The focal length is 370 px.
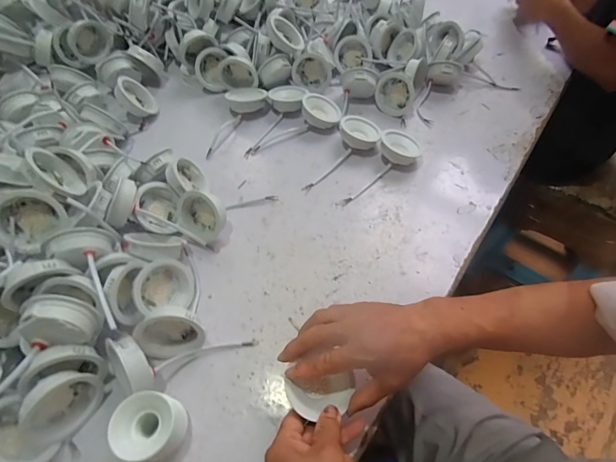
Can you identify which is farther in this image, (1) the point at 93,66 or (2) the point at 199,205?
(1) the point at 93,66

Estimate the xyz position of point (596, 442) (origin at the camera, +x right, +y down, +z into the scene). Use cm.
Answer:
(82.1, 60.3, 98.8)

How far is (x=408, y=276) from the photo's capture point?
486 millimetres

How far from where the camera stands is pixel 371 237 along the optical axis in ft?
1.715

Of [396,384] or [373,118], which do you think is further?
[373,118]

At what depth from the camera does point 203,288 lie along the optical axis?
1.612ft

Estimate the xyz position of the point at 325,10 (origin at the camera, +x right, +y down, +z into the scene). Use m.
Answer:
(0.037, -0.437, 0.733)

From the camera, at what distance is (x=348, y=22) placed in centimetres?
71.1

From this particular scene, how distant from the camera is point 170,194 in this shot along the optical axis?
543 millimetres

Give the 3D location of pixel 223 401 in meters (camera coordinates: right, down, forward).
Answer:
(-0.092, 0.189, 0.419)

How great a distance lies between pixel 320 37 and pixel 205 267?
0.491 m

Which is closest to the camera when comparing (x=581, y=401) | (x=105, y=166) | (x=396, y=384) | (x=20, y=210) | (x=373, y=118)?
(x=396, y=384)

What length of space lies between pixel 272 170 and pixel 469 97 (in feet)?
1.333

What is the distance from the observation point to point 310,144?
626 millimetres

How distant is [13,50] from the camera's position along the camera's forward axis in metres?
0.664

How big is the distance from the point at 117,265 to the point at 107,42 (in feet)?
1.633

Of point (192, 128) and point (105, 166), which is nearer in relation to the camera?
point (105, 166)

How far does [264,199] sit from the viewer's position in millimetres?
565

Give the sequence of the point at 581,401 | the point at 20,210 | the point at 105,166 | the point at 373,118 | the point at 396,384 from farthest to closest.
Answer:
the point at 581,401 > the point at 373,118 > the point at 105,166 > the point at 20,210 > the point at 396,384

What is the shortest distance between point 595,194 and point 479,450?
699 millimetres

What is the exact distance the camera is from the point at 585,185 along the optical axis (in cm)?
83.8

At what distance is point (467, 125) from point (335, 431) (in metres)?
0.546

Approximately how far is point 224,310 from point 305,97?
37.5 centimetres
